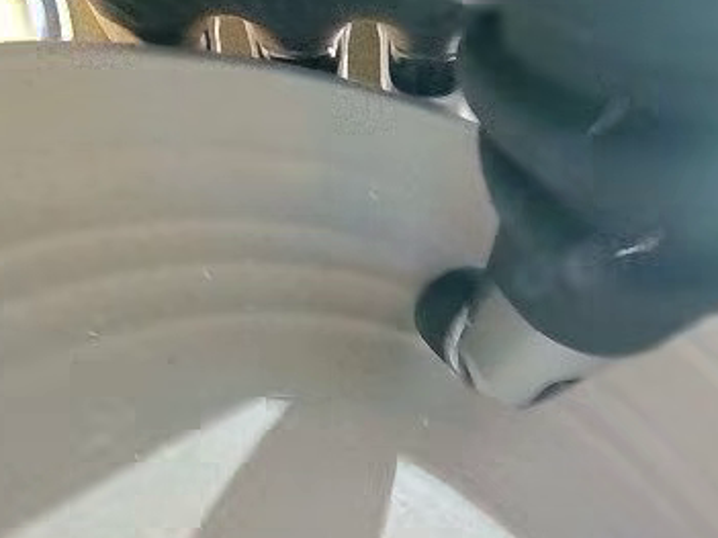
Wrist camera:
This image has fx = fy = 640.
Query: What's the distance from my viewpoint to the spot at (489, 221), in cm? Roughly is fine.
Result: 9 cm
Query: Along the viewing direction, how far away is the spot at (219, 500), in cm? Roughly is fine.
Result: 7 cm
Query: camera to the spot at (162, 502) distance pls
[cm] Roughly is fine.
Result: 7 cm
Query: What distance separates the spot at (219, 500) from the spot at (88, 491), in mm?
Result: 13 mm
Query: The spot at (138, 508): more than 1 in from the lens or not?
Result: yep
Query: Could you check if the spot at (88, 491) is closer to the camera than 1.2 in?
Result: nope
